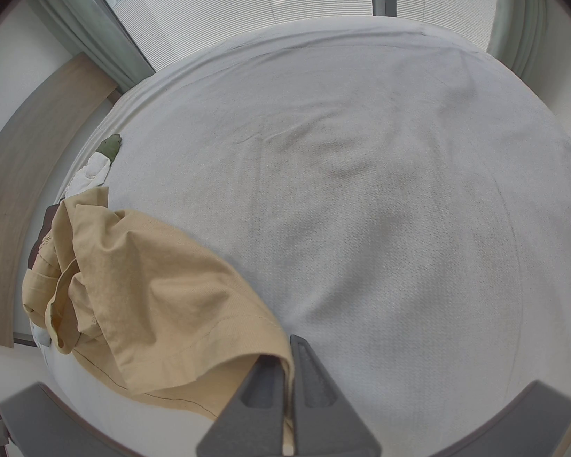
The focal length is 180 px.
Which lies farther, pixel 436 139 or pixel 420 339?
pixel 436 139

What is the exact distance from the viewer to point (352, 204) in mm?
131

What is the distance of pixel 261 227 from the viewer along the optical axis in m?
0.144

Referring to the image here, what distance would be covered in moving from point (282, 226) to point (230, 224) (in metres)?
0.048

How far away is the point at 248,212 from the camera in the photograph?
0.502 feet

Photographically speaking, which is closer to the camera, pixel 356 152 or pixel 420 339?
pixel 420 339

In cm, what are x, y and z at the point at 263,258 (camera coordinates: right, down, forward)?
(-1.7, 2.3, 13.3)

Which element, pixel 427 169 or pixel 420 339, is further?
pixel 427 169

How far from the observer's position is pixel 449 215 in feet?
0.353

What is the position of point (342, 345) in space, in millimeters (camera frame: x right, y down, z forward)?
(36, 72, 96)

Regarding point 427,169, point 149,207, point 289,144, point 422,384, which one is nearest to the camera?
point 422,384

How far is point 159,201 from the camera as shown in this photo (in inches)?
7.68

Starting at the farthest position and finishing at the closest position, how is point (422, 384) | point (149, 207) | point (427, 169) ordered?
point (149, 207)
point (427, 169)
point (422, 384)

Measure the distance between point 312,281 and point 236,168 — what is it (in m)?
0.132

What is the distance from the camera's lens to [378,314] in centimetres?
9.8

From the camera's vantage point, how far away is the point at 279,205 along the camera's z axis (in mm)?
147

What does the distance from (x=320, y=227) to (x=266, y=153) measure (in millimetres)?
98

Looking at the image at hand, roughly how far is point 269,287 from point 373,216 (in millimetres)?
90

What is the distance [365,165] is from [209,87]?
0.356 metres

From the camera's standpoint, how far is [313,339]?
0.335ft

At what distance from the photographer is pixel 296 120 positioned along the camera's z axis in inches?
7.33

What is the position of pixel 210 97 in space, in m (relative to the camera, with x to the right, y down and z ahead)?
(-0.134, -0.237, 0.273)

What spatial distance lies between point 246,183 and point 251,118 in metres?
0.106
